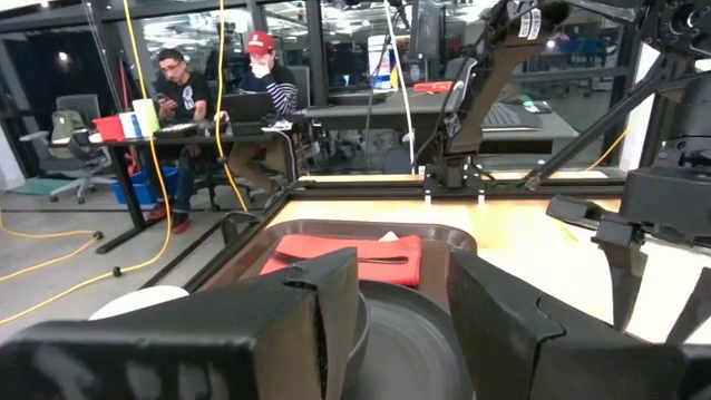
Tell me the distance from the viewpoint to the spot at pixel 270,355. (Unit: metres)
0.034 m
How far from the camera would you say the spot at pixel 427,338 is? (Unit: metres)
0.367 m
Which one's further back, the spot at pixel 644,354 or the spot at pixel 473,125?
the spot at pixel 473,125
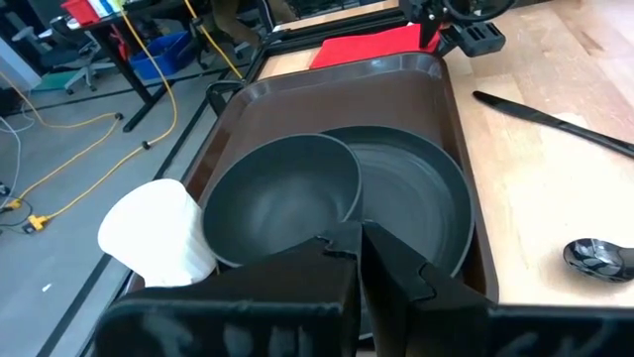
Tell me the distance from the viewpoint to the spot at pixel 494,73. (Unit: metres)
0.444 m
How far from the camera would you say the spot at pixel 126,117 is? (Unit: metres)
2.500 m
Which one's further back, the spot at pixel 115,223 or the spot at pixel 143,143?
the spot at pixel 143,143
